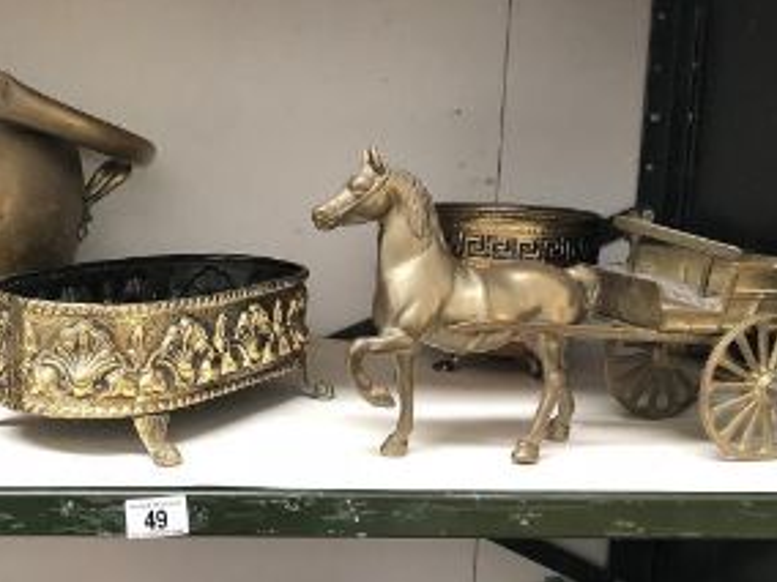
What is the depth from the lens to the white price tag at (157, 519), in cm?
89.9
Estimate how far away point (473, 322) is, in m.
1.012
